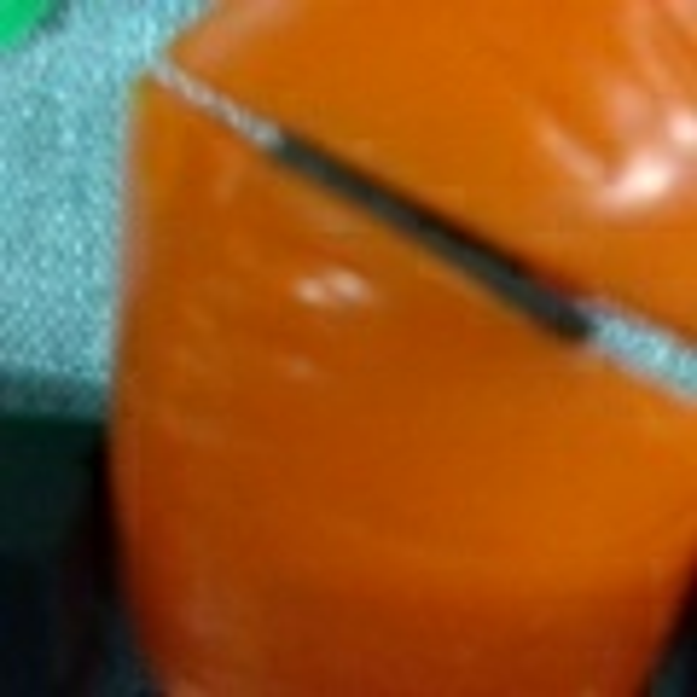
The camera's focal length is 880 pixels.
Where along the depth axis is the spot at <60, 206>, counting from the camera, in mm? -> 132 mm, roughly.
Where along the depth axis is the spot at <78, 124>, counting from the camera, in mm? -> 129 mm, roughly.
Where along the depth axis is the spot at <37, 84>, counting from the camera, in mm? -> 127 mm, roughly.
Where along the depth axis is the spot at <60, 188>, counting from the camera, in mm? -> 131 mm, roughly.
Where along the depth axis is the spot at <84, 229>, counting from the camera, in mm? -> 132 mm, roughly.
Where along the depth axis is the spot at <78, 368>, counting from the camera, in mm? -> 139 mm, roughly.
